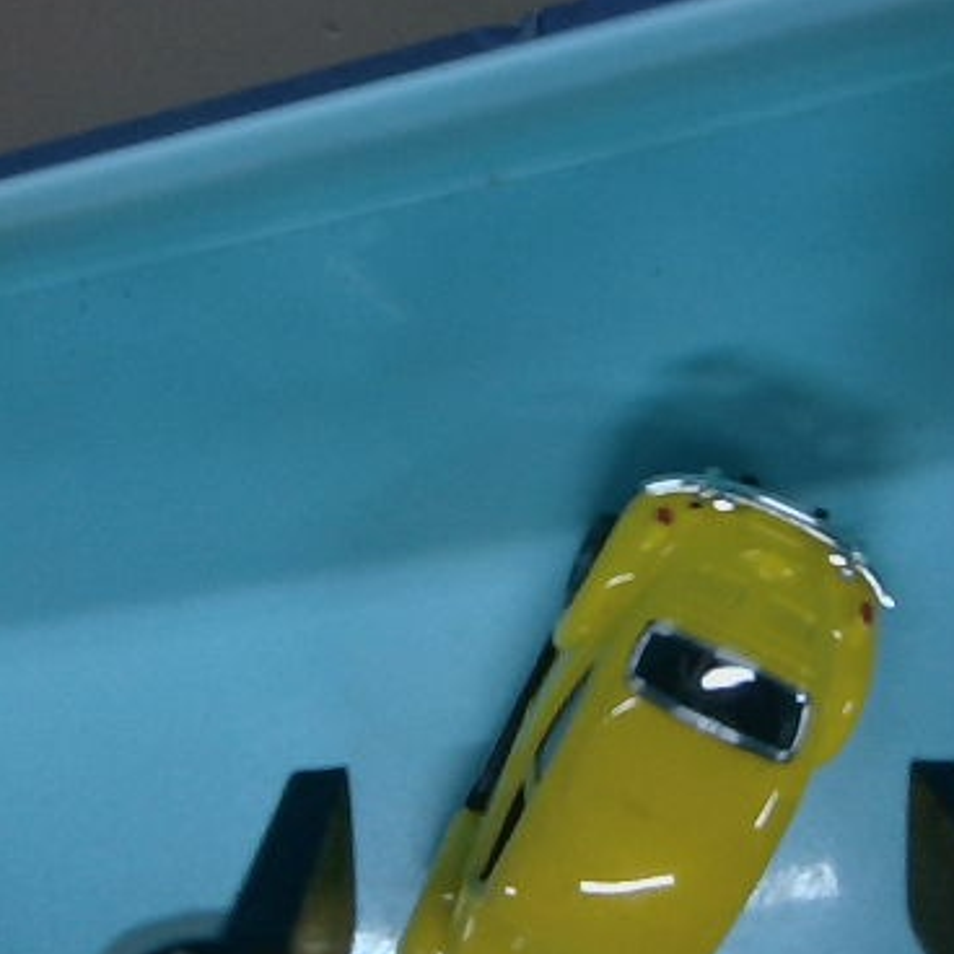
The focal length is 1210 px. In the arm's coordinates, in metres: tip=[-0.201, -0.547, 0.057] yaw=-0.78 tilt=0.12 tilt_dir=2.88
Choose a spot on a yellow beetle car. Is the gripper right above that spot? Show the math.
Yellow beetle car: at (701, 680)
Spot straight below the gripper: (629, 755)
Gap right in the picture: about 0.011 m
Gap up in the picture: about 0.011 m
Picture right, in the arm's axes = (cos(yaw), sin(yaw)) = (cos(-0.78), sin(-0.78)) = (0.711, -0.703)
Picture up, in the arm's axes = (-sin(yaw), cos(yaw)) = (0.703, 0.711)
Move = gap right * picture right + gap up * picture up = 0.011 * (0.711, -0.703) + 0.011 * (0.703, 0.711) = (0.016, 0.000) m
Goal = tip + move = (-0.201, -0.547) + (0.016, 0.000) = (-0.185, -0.547) m
Distance to move = sqrt(0.016^2 + 0.000^2) = 0.016 m
Lined up (within 0.02 m)? 0.016 < 0.02, so yes
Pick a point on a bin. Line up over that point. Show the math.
Bin: at (164, 473)
Spot straight below the gripper: (629, 755)
Gap right in the picture: about -0.083 m
Gap up in the picture: about 0.033 m
Picture right, in the arm's axes = (cos(yaw), sin(yaw)) = (cos(-0.78), sin(-0.78)) = (0.711, -0.703)
Picture up, in the arm's axes = (-sin(yaw), cos(yaw)) = (0.703, 0.711)
Move = gap right * picture right + gap up * picture up = -0.083 * (0.711, -0.703) + 0.033 * (0.703, 0.711) = (-0.036, 0.082) m
Goal = tip + move = (-0.201, -0.547) + (-0.036, 0.082) = (-0.237, -0.465) m
Distance to move = sqrt((-0.036)^2 + 0.082^2) = 0.090 m
Already lined up (within 0.02 m)? 0.090 >= 0.02, so no
